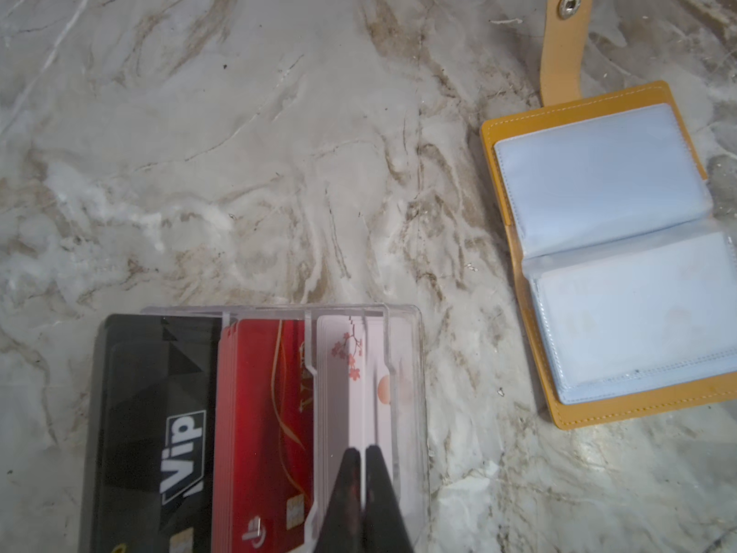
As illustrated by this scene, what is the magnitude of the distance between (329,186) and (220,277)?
0.084 meters

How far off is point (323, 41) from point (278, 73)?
0.115ft

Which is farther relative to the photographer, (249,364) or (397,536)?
(249,364)

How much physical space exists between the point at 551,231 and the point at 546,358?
61 millimetres

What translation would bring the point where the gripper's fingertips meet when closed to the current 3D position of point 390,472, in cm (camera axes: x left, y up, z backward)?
(-1.3, -2.9, -4.9)

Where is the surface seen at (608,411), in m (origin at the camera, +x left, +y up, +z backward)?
(-0.117, -0.062, -0.152)

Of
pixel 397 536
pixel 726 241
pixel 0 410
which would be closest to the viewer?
pixel 397 536

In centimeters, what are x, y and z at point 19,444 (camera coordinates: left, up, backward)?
(21.7, -9.7, -18.2)

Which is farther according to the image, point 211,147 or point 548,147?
point 211,147

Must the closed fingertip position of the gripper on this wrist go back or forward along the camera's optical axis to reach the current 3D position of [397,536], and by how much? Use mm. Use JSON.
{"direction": "back", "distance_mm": 31}

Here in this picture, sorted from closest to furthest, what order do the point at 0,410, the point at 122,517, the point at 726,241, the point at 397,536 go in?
the point at 397,536, the point at 122,517, the point at 726,241, the point at 0,410

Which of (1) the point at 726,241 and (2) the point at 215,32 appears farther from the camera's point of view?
(2) the point at 215,32

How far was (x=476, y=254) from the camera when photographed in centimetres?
17.8

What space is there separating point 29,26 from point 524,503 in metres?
0.438

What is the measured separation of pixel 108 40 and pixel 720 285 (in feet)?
1.294

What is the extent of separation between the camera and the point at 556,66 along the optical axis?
0.594 ft

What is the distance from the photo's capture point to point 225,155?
20.1 centimetres

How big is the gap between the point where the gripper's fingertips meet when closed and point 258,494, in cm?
5.2

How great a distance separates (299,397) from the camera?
0.436 feet

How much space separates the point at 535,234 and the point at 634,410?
0.092 m

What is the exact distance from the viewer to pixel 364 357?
140 millimetres

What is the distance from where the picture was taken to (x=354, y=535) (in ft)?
0.203

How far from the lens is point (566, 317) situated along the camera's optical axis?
0.158m

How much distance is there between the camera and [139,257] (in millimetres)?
195

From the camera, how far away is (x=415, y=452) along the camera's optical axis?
157 mm

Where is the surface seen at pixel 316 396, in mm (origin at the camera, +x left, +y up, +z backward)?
(22, -46, -124)

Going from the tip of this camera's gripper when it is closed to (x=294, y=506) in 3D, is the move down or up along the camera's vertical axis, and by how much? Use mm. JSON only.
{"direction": "down", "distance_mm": 34}
